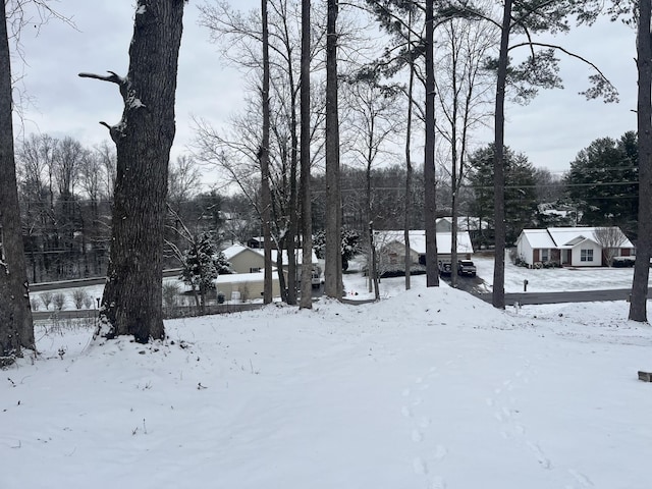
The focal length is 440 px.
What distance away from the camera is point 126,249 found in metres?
5.07

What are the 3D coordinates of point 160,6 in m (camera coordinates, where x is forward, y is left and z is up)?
(5.21, 1.98, 2.85)

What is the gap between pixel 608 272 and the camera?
117 feet

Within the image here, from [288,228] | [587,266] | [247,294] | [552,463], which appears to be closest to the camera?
[552,463]

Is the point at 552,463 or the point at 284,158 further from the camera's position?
the point at 284,158

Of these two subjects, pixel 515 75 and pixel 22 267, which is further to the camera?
pixel 515 75

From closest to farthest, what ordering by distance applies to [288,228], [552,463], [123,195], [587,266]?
[552,463]
[123,195]
[288,228]
[587,266]

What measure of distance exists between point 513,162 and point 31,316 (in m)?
44.8

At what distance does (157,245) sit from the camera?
5.27 meters

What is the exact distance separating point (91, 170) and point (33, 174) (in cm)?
703

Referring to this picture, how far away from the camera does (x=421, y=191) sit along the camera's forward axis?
134 ft

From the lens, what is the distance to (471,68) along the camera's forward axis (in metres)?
21.1

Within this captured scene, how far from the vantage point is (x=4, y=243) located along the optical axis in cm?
515

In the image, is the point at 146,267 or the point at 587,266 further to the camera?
the point at 587,266

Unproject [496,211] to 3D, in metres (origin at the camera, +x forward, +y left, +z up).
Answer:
(13.32, -5.21, 1.01)

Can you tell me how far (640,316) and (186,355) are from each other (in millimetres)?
12859

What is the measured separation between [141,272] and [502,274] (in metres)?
11.8

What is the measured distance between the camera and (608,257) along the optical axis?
3856 centimetres

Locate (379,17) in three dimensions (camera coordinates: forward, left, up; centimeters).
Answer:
(1369, -168, 712)

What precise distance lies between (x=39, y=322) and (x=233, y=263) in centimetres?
2074

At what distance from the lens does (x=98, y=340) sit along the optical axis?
16.4 ft

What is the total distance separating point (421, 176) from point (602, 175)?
1707 centimetres

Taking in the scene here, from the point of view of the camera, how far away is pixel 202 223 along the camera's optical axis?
153 feet
